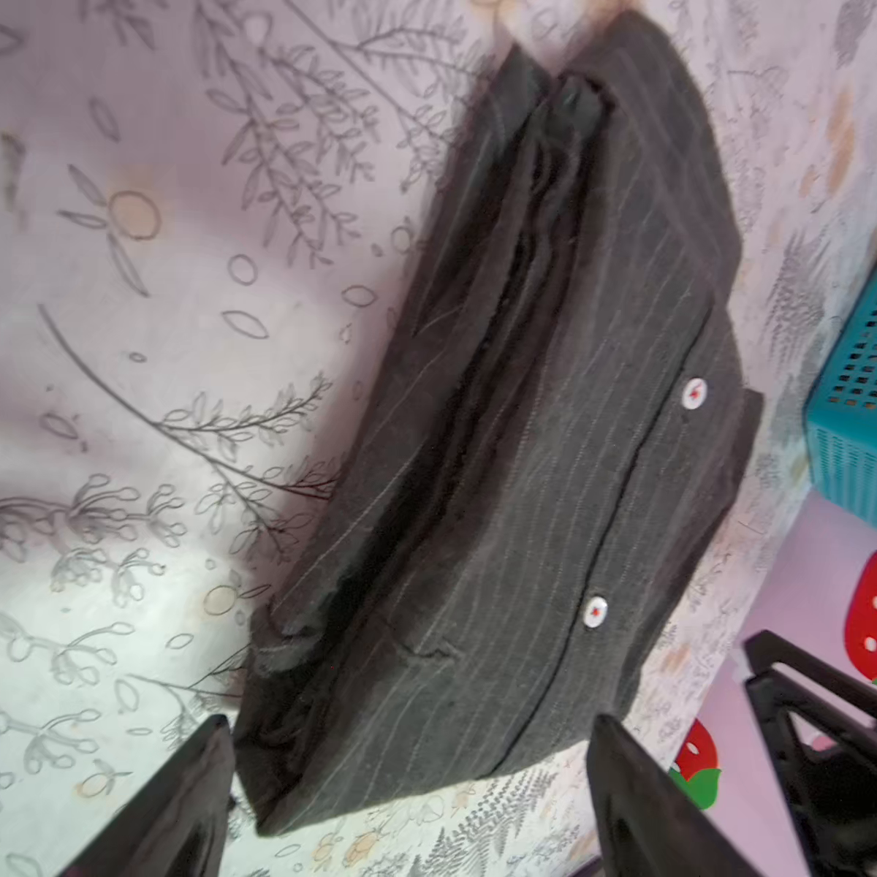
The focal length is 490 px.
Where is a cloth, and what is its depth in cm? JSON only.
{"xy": [538, 488], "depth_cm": 14.8}
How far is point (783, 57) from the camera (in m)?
0.23
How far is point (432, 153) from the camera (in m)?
0.13
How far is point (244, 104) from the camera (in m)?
0.10
